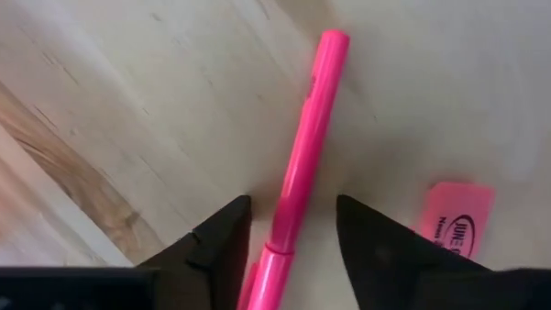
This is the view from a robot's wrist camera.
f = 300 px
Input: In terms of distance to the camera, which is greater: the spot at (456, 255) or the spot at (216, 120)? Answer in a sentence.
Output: I'd go with the spot at (216, 120).
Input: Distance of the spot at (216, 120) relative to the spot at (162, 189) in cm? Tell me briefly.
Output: ~2.9 centimetres
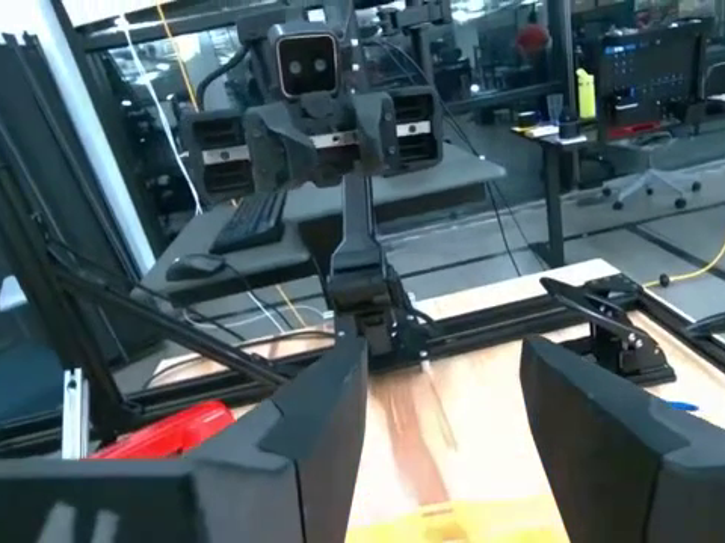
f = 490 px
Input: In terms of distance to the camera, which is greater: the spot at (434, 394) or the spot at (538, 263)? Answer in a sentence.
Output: I'd go with the spot at (538, 263).
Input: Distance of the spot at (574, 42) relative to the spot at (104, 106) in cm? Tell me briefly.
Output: ~317.1 centimetres
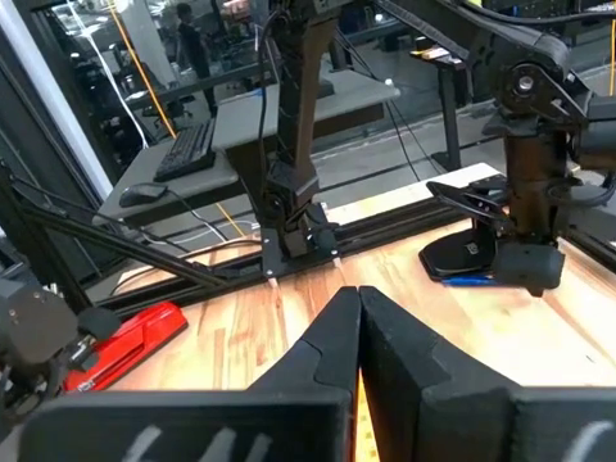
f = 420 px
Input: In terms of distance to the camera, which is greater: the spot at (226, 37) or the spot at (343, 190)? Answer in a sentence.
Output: I'd go with the spot at (226, 37).
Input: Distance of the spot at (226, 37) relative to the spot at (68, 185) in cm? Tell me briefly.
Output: ~164.4 centimetres
